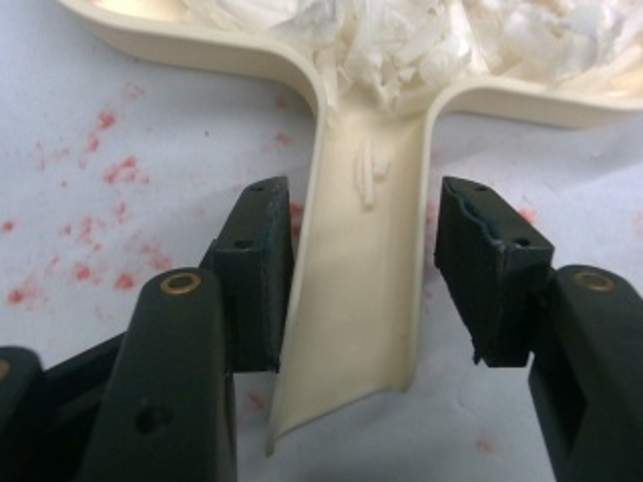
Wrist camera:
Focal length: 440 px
the surface at <607, 246> camera depth - 11.4 cm.
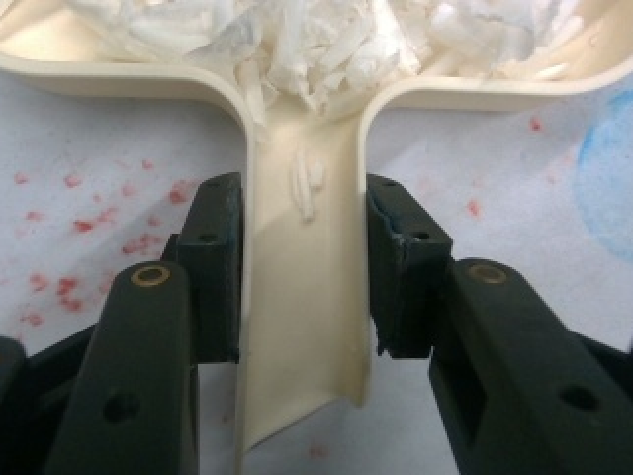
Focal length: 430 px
the surface at <368, 232> camera depth - 8.4 cm.
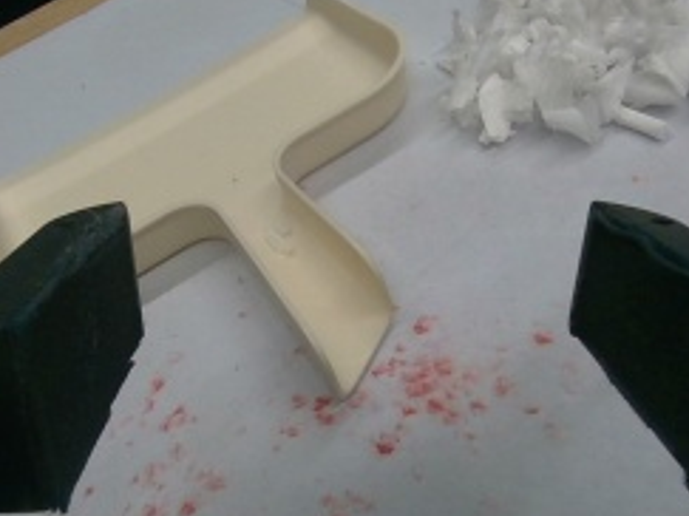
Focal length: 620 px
the surface at <415, 185> camera depth - 21.2 cm.
